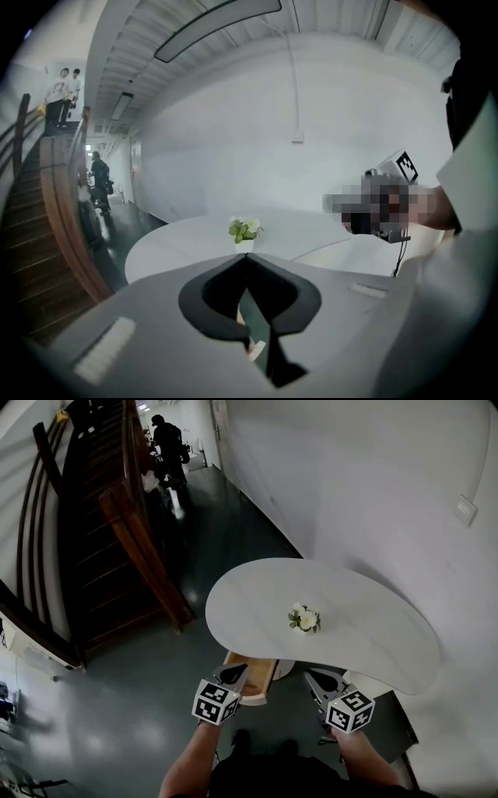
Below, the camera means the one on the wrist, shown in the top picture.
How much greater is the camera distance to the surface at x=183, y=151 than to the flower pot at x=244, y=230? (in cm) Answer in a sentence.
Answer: The camera's distance to the surface at x=183, y=151 is greater than its distance to the flower pot at x=244, y=230 by 101.3 cm.
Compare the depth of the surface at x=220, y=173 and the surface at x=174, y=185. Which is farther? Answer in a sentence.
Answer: Depth comparison of the surface at x=220, y=173 and the surface at x=174, y=185: the farther is the surface at x=174, y=185.
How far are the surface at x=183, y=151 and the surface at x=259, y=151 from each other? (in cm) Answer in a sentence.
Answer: The actual distance between the surface at x=183, y=151 and the surface at x=259, y=151 is close to 105.3 cm.
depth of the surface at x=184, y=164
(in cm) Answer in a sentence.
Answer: The distance between the camera and the surface at x=184, y=164 comes out to 142.0 cm.
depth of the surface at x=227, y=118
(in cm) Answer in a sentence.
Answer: The range from the camera to the surface at x=227, y=118 is 104.4 cm.
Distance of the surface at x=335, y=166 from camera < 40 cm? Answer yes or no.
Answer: No.
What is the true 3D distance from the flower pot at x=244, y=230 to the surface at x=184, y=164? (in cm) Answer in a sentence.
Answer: The 3D distance between the flower pot at x=244, y=230 and the surface at x=184, y=164 comes to 142.4 cm.
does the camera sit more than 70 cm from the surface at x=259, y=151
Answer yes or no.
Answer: Yes.
